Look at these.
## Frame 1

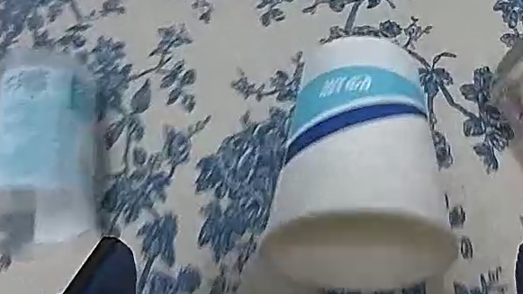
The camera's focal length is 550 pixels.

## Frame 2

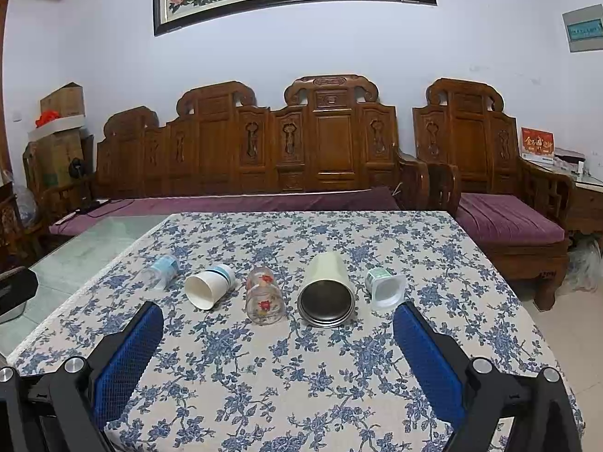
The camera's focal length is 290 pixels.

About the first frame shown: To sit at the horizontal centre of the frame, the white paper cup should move left.
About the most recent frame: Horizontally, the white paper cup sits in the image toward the left.
